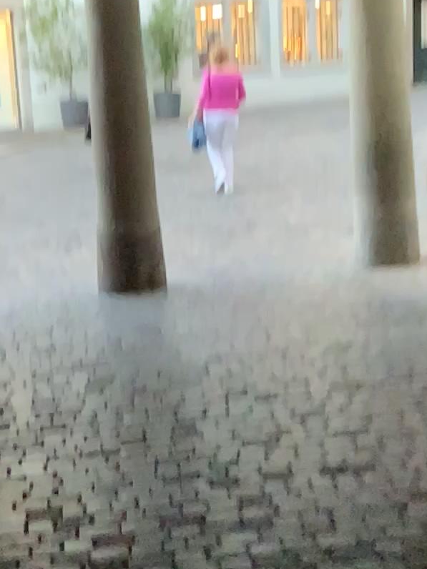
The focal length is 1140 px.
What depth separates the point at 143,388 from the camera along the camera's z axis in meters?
4.64

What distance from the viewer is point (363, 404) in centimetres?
427

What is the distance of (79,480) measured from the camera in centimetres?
369

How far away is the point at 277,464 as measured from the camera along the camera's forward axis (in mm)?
3735
